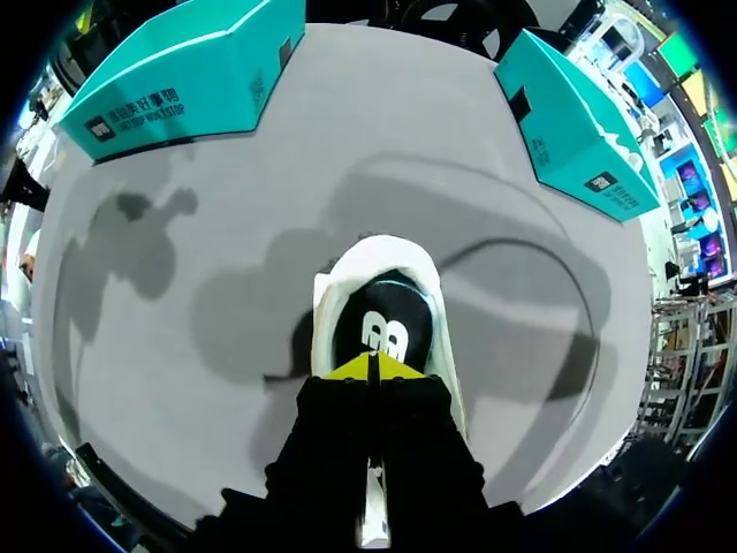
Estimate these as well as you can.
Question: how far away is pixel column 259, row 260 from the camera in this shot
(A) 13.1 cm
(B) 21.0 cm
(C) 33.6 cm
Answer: (B)

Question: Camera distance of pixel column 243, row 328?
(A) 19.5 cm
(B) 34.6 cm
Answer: (A)

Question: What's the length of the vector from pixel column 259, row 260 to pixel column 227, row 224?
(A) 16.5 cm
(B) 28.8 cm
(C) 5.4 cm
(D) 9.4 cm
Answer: (C)

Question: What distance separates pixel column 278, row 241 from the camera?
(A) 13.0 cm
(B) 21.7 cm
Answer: (B)

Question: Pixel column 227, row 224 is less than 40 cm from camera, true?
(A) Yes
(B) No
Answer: (A)

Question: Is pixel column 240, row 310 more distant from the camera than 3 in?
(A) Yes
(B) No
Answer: (A)

